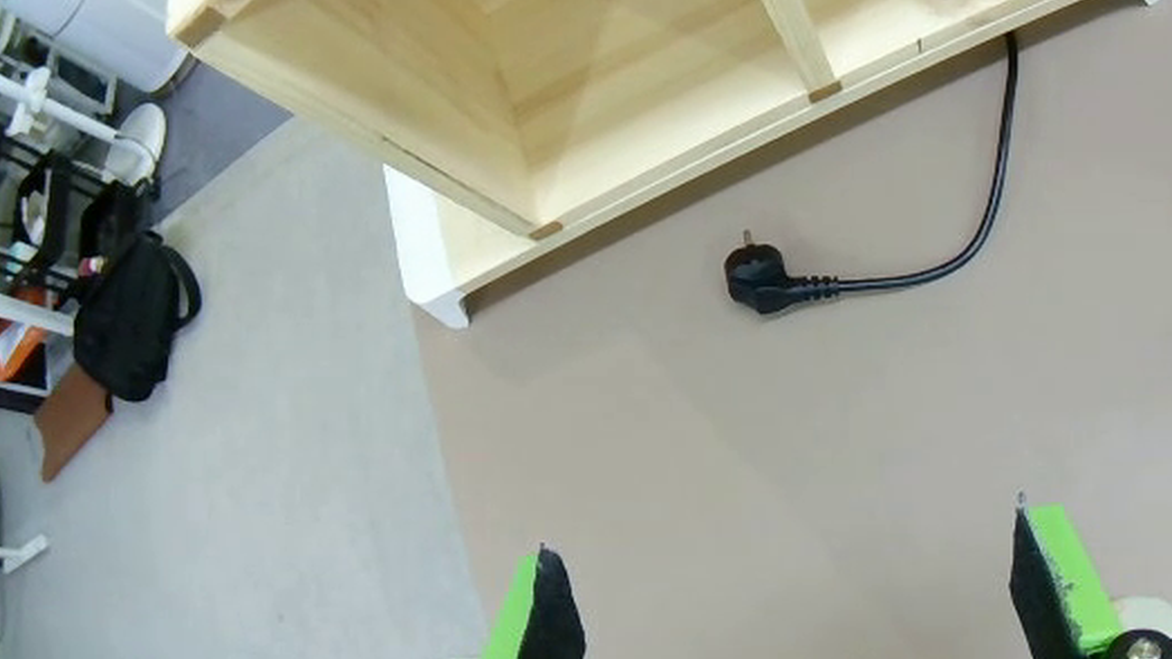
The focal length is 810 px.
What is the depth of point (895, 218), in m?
0.489
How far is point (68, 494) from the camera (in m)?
2.026
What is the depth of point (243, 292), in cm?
185.7
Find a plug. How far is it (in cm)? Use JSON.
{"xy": [758, 281], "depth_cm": 48.2}
